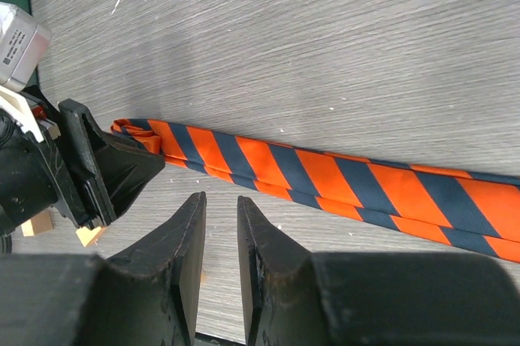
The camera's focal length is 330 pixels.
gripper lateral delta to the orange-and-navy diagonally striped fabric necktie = Right 6.5 in.
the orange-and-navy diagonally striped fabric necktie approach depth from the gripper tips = 1.2 in.
